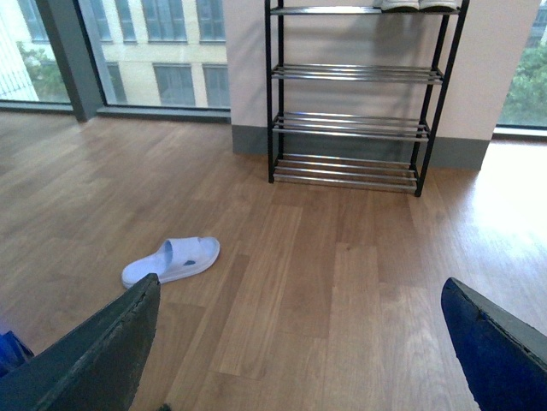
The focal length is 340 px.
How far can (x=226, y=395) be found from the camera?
1.906ft

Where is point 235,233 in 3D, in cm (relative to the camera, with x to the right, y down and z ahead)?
(-10.7, 6.7, 95.7)

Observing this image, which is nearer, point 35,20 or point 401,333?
point 401,333

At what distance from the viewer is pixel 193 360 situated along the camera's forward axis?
638 millimetres

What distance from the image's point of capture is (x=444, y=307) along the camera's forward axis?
0.320ft

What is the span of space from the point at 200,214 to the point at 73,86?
120.5cm

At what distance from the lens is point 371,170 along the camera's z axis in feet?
4.209

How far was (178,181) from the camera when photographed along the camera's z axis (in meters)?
1.214

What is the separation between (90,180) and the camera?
4.021ft

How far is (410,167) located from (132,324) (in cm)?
134.2

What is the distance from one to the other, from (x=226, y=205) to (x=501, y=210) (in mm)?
851

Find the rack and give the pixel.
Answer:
(355, 120)

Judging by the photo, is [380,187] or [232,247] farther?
[380,187]

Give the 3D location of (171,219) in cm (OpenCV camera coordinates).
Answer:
(-30.5, 3.0, 101.4)

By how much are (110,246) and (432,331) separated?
31.73 inches

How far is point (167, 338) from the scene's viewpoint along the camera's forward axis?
0.677m

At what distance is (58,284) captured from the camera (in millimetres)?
801

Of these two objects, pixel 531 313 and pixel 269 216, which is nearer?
pixel 531 313
